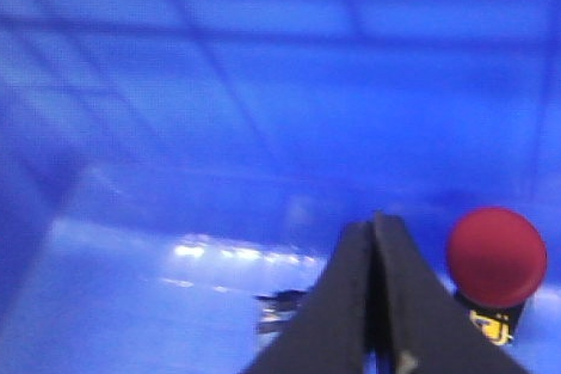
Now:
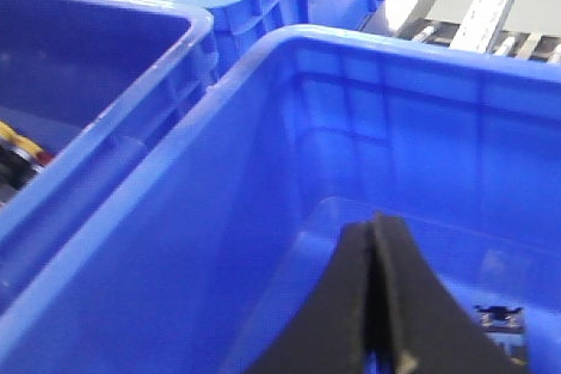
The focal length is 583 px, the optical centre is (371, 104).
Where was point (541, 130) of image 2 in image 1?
[287, 51]
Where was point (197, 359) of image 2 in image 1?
out of view
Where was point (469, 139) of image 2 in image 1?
[208, 74]
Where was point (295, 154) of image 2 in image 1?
out of view
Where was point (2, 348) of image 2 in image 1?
out of view
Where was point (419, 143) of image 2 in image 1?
[153, 88]
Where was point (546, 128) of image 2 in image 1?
[292, 47]
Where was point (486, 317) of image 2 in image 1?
[269, 308]
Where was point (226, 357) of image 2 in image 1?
out of view
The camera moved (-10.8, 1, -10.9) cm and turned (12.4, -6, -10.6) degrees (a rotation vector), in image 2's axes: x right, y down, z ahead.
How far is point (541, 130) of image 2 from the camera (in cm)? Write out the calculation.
Same point in image 1: (287, 51)
Lens distortion: small
Corrected for the turn = (287, 51) rotated by (-12.4, 6, 10.6) degrees = (348, 168)
Shift in x = 348 − 541 = -193 px
Pixels from centre = 348 − 371 = -23 px
Depth = (focal length × move right − pixels from centre × move ahead) / shift = (583 × (-10.8) − (-23) × (-10.9)) / (-193) = (-6296.4 − 250.7) / (-193) = -6547.1 / (-193) = 33.9 cm
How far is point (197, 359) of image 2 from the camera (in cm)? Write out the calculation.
Same point in image 1: out of view, so can't triangulate
Estimated depth ≈ 35.1 cm
